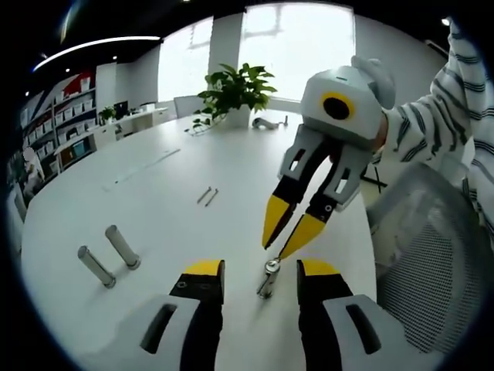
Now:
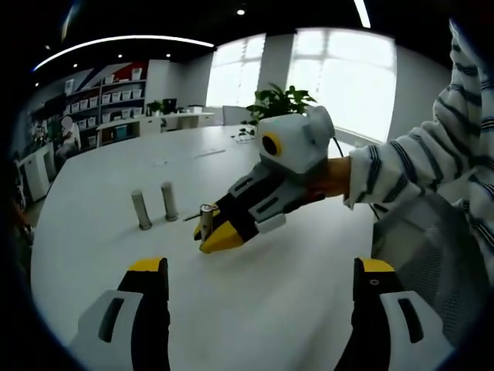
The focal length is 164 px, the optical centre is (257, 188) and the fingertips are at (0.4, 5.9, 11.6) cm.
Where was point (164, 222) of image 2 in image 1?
[127, 272]
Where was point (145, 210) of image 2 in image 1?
[99, 265]
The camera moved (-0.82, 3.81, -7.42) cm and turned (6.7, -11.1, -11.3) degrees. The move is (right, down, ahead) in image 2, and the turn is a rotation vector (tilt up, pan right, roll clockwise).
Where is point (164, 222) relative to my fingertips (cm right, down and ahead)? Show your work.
Same point in image 1: (127, 272)
Lens distortion: too large to triangulate
Estimated depth: about 24.1 cm
Right of the camera: about -15.8 cm
Down from the camera: about 5.8 cm
From the fingertips = (right, down, depth) - fingertips = (-15.8, 5.8, 24.1) - (0.4, 5.9, 11.6) = (-16.2, -0.1, 12.5) cm
Between the fingers? no
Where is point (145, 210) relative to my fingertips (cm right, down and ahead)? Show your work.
Same point in image 1: (99, 265)
Lens distortion: too large to triangulate
Estimated depth: about 21.1 cm
Right of the camera: about -17.6 cm
Down from the camera: about 3.4 cm
From the fingertips = (right, down, depth) - fingertips = (-17.6, 3.4, 21.1) - (0.4, 5.9, 11.6) = (-18.0, -2.5, 9.5) cm
Between the fingers? no
